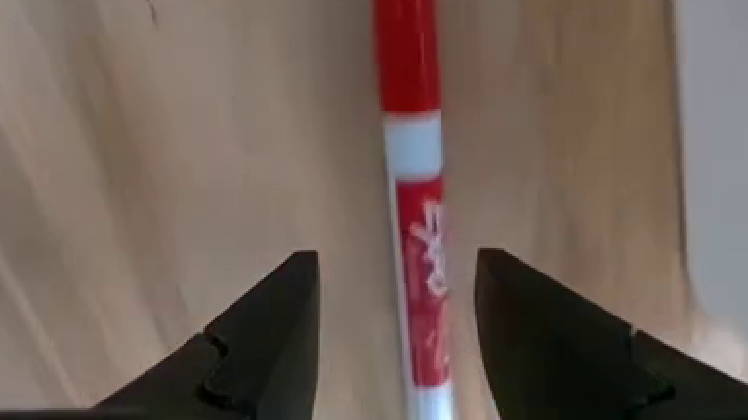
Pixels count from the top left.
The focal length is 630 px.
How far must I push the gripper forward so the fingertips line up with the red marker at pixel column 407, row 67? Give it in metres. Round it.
0.02 m.
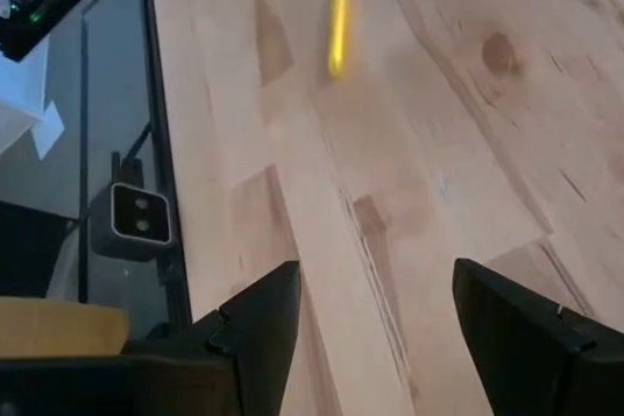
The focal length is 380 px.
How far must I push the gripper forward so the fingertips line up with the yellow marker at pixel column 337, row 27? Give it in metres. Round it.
0.20 m.
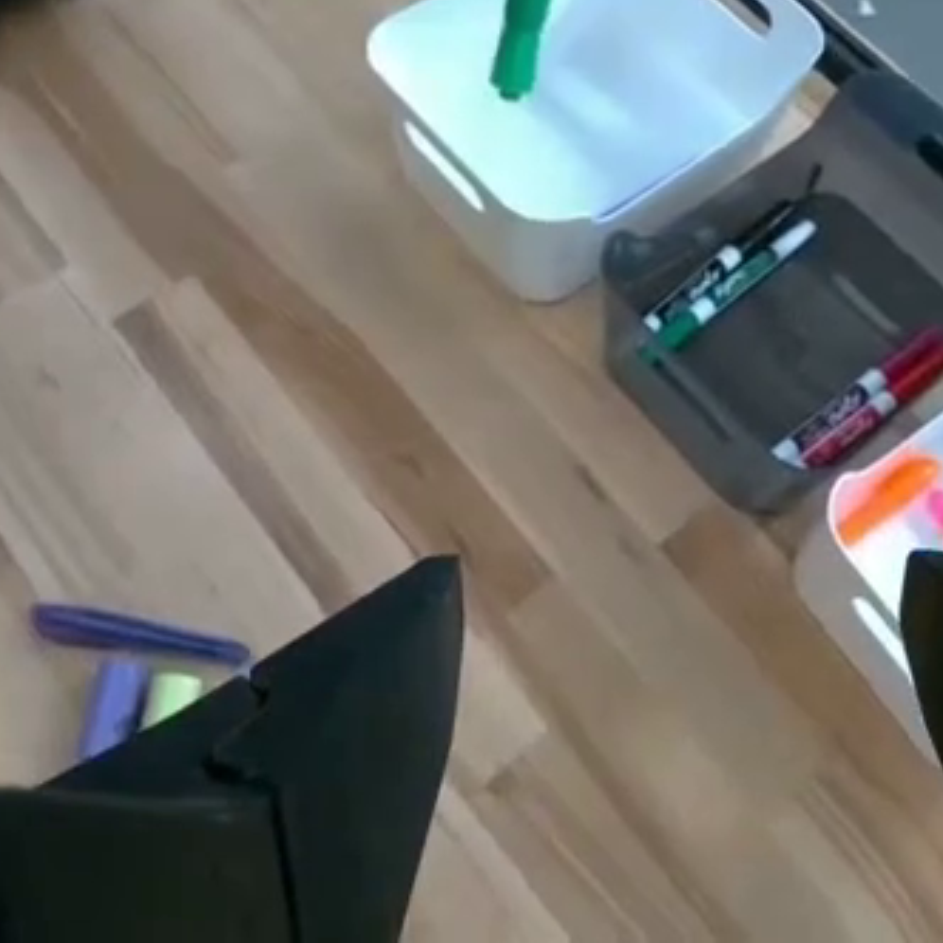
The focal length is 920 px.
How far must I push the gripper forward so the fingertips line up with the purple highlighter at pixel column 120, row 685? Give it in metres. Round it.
0.21 m.
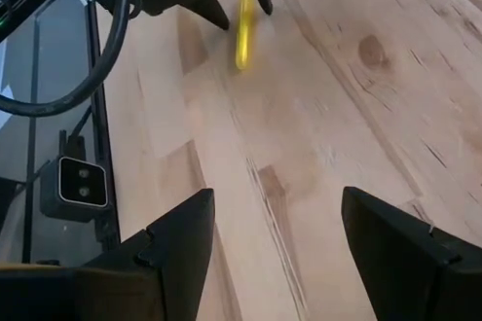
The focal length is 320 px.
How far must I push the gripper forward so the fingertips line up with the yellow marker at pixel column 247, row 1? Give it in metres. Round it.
0.22 m.
